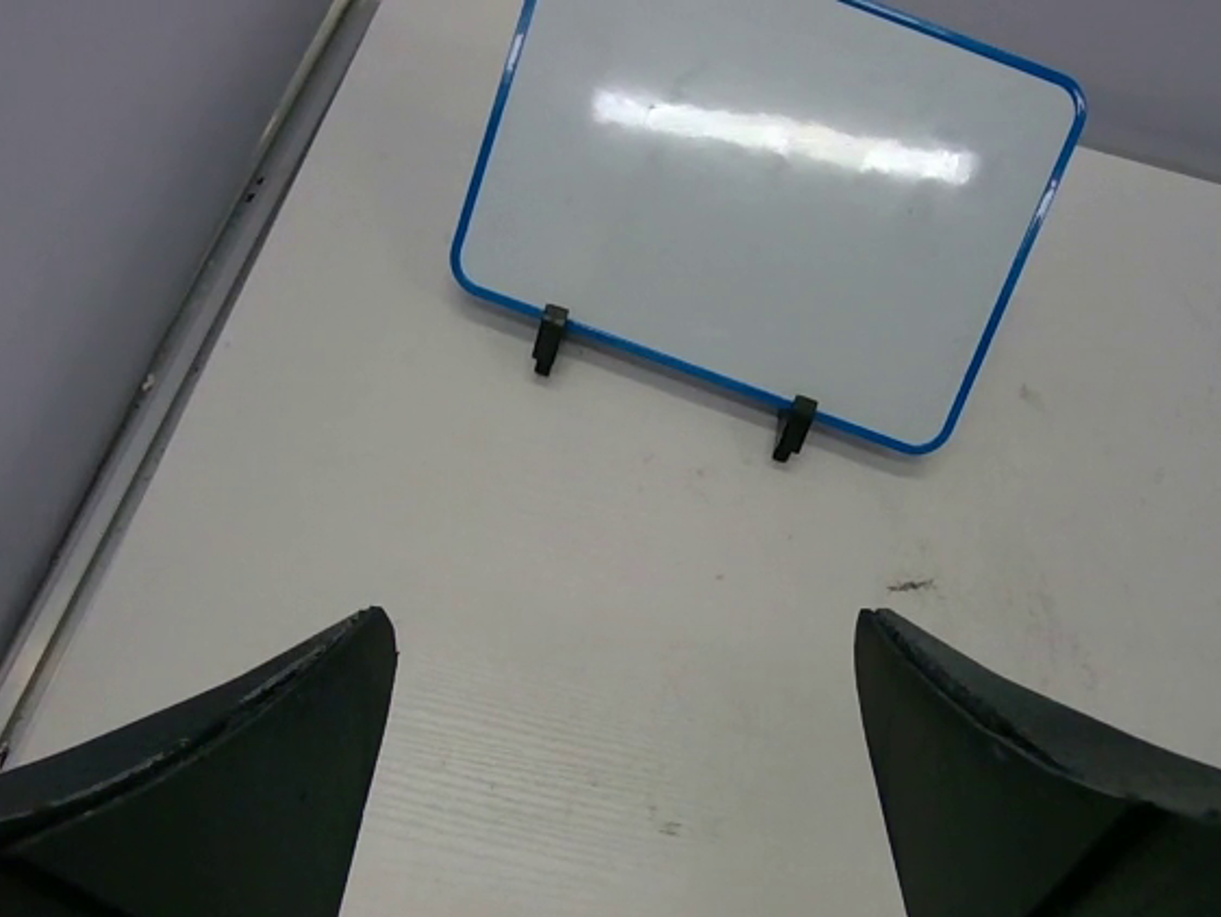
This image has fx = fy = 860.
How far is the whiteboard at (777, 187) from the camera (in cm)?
46.4
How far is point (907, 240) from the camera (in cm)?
46.4
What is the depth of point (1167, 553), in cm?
51.8
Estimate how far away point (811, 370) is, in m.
0.483
